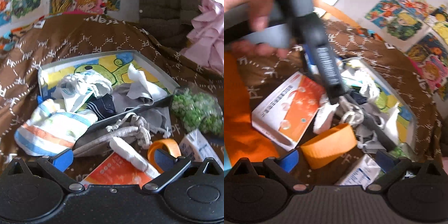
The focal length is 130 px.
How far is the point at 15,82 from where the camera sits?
27.4cm

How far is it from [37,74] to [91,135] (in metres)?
0.256

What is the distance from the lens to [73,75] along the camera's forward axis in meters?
0.261

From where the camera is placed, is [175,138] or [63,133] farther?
[175,138]

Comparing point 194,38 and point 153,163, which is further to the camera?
point 194,38

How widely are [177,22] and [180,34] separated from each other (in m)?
0.069

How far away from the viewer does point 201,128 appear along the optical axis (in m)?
0.243

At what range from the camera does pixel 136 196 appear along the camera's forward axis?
5.2 cm

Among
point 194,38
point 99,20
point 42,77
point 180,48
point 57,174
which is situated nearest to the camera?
point 57,174

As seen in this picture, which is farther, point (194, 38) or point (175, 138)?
point (194, 38)

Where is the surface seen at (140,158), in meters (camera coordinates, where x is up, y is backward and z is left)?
(-0.059, -0.153, -0.035)

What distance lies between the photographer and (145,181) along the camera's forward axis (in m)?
0.146

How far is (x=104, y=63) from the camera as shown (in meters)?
0.408

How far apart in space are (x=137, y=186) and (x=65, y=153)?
0.286 ft

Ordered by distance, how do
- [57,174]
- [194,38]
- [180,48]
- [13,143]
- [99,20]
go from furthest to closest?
[180,48] → [99,20] → [194,38] → [13,143] → [57,174]

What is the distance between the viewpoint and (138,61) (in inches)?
17.35

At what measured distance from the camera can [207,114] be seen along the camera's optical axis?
0.771 ft

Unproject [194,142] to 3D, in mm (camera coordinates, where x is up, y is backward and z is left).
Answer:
(-53, -196, -150)

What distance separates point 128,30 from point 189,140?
51.6 cm

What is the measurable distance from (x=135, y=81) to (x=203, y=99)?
0.182 metres

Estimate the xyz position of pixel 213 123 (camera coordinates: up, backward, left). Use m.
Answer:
(-0.023, -0.228, -0.235)

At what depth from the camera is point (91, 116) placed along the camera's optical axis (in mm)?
241

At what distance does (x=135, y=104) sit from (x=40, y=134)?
200 millimetres
